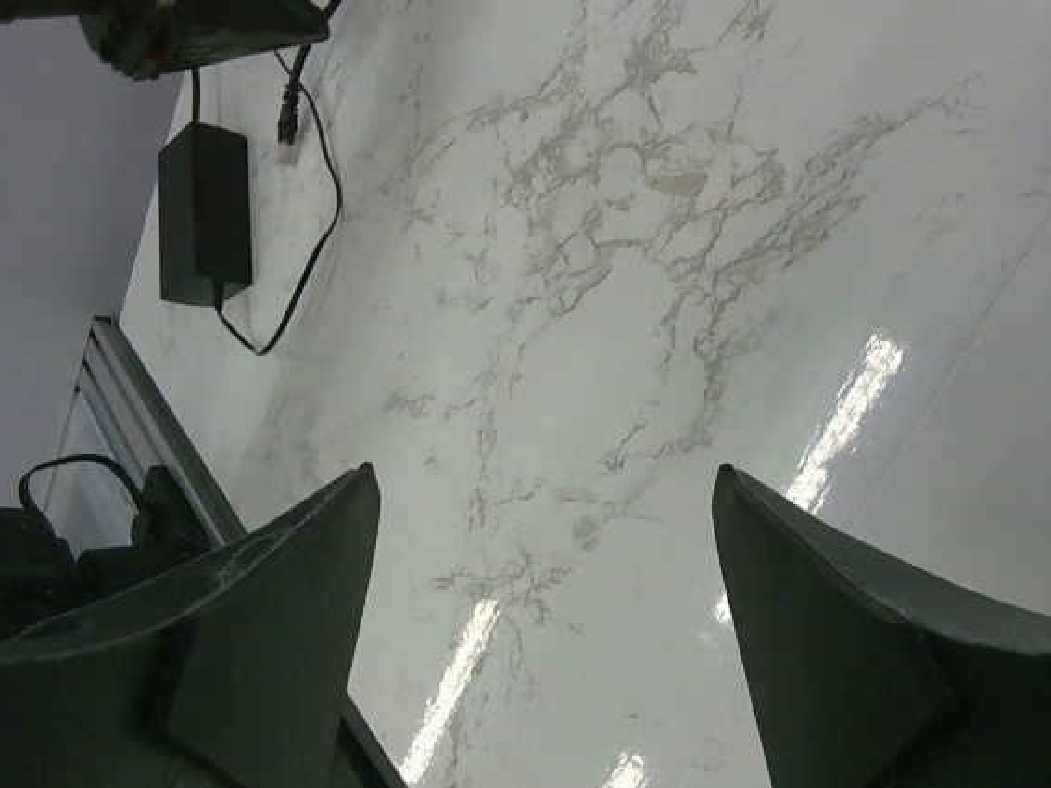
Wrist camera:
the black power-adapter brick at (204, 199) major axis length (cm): 11.5
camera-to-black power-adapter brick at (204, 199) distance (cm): 45.4
